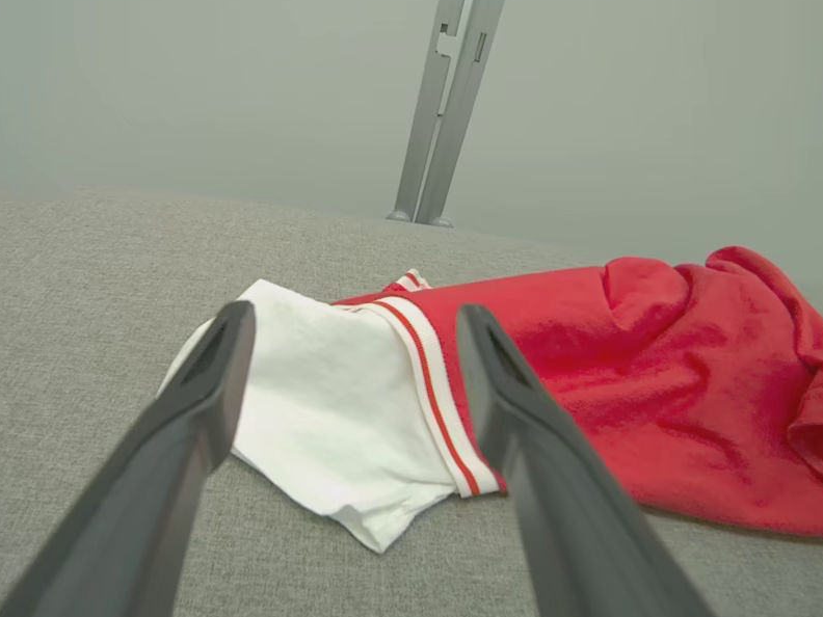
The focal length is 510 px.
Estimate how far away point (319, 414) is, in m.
0.234
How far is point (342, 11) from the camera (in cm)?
63.9
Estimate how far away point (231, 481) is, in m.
0.214
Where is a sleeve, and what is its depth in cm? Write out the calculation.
Location: (330, 411)
Opposite edges: (291, 291), (395, 539)
Apparent size = √((395 − 291)² + (539 − 291)²) = 269 px
True size ≈ 11.5 cm
Distance = focal length × true size ÷ apparent size = 510 × 11.5 ÷ 269 = 21.8 cm
